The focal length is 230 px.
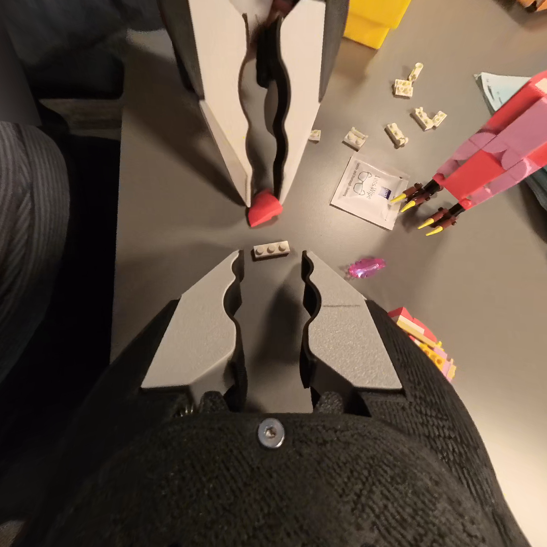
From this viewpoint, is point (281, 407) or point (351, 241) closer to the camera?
point (281, 407)

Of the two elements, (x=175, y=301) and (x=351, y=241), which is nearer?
(x=175, y=301)

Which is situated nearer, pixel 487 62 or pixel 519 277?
pixel 519 277

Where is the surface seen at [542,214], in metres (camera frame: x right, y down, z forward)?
(0.221, -0.048, 0.189)

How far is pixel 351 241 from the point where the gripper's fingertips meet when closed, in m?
0.060

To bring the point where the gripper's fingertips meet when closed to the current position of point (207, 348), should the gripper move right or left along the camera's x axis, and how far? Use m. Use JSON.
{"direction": "left", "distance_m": 0.021}

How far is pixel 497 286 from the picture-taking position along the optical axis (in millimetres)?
166

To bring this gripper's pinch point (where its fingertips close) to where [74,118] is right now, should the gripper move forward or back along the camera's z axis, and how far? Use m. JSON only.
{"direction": "forward", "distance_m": 0.772}

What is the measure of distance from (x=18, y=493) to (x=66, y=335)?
121 mm

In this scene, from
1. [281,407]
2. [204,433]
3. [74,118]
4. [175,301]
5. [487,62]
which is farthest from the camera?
[74,118]

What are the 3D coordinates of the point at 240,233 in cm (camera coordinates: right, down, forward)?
(-2.3, -2.8, 16.1)

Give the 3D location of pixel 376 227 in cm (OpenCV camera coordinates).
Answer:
(7.7, -3.4, 17.2)

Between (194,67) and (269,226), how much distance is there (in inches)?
3.62

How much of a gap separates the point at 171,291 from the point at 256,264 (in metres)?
0.056

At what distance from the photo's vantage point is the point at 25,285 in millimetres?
165

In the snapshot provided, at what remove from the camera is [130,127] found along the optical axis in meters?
0.180

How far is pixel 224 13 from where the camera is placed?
0.105 meters

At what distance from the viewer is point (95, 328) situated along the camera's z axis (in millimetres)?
199

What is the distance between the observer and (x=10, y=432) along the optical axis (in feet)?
0.566

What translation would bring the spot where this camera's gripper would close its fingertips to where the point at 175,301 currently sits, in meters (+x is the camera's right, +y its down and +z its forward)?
(-0.040, 0.025, -0.059)

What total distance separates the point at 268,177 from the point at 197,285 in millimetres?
114

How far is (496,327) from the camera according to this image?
156 mm

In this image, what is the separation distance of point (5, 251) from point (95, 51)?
0.272 m

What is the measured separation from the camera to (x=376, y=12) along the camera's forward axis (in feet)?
0.654

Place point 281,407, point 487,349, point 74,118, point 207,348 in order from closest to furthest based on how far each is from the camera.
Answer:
point 207,348 < point 281,407 < point 487,349 < point 74,118

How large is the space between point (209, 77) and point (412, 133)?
0.183 meters

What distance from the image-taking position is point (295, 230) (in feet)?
0.544
